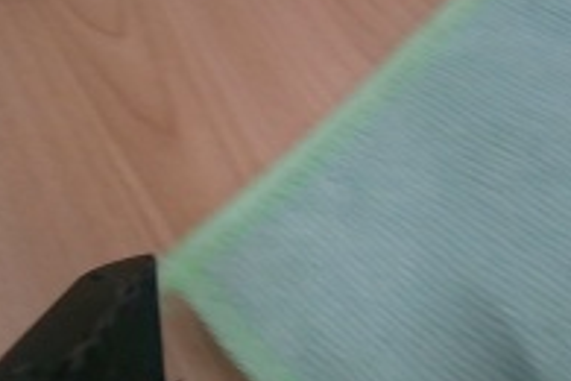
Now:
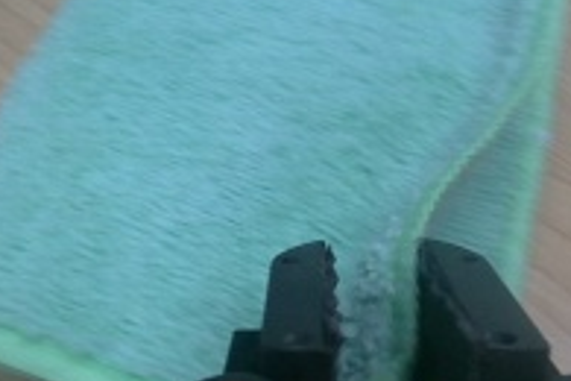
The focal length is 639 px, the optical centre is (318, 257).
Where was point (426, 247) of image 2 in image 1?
on the gripper
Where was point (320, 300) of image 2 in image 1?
on the gripper
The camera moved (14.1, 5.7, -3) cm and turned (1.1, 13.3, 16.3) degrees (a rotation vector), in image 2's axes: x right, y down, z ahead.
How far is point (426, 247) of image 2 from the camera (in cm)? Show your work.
Match in image 1: it moves with the camera, so can't triangulate
Estimated depth ≈ 10.0 cm
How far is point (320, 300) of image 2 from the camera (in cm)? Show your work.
Match in image 1: it moves with the camera, so can't triangulate
Estimated depth ≈ 8.3 cm
